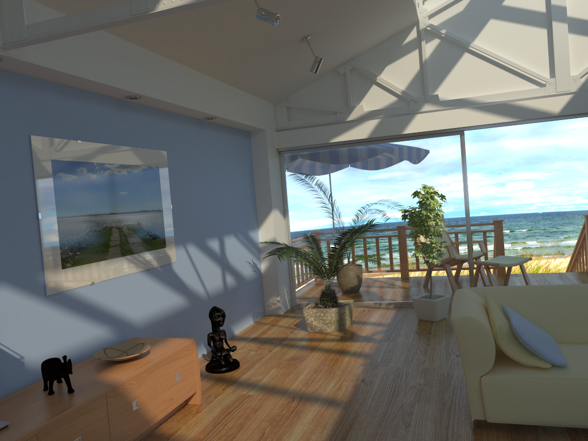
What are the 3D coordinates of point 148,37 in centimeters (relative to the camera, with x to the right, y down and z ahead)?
(-104, -130, 363)

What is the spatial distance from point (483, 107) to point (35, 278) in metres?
4.64

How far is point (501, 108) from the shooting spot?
5440mm

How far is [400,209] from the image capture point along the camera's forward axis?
5378mm

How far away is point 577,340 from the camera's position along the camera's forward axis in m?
3.15

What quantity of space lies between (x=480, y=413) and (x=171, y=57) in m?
3.33

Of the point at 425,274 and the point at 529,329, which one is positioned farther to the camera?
the point at 425,274

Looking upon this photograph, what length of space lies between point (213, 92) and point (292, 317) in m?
2.69

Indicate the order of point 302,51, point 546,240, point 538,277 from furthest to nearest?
1. point 546,240
2. point 538,277
3. point 302,51

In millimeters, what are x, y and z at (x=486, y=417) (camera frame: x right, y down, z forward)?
(1040, 1062, 2749)

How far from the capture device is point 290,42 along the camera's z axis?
187 inches

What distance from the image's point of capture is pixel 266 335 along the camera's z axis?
5.21 m

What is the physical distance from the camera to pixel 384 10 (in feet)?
16.4

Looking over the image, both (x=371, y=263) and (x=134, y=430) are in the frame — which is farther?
(x=371, y=263)

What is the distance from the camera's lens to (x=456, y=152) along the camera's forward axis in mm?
5728

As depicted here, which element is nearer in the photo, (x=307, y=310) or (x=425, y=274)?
(x=307, y=310)

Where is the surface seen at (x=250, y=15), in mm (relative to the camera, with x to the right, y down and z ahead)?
(-342, -1593, 3963)

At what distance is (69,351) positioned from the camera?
10.3ft

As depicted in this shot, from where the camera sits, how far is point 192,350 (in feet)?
11.4

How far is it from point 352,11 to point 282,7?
3.06 ft

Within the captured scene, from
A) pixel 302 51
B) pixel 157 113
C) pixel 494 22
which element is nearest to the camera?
pixel 157 113

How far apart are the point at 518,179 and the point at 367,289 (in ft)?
23.2

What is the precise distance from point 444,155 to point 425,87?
0.80 metres
